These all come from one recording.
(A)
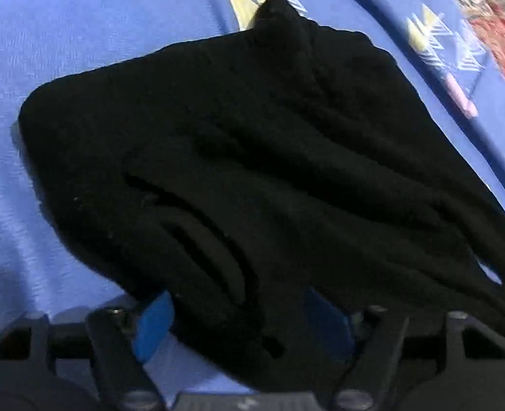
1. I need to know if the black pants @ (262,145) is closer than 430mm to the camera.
Yes
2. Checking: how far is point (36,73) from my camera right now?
159mm
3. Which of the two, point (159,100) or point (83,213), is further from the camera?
Point (159,100)
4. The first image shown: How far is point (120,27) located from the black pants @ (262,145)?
119mm
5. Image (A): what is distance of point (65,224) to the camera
139mm
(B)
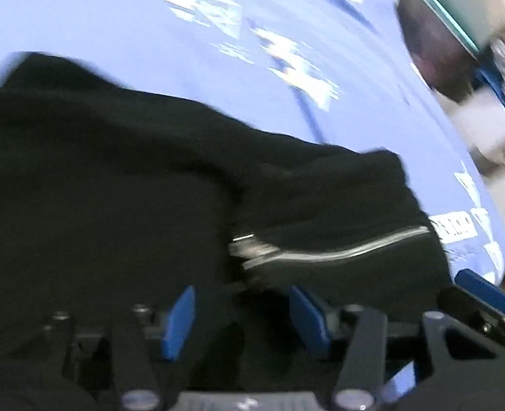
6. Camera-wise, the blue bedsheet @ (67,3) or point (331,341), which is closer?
Point (331,341)
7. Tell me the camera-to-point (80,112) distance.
182mm
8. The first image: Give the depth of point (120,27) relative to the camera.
197mm
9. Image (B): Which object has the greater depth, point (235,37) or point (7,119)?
Point (235,37)
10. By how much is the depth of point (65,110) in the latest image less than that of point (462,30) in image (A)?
310mm
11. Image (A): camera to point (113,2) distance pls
200mm
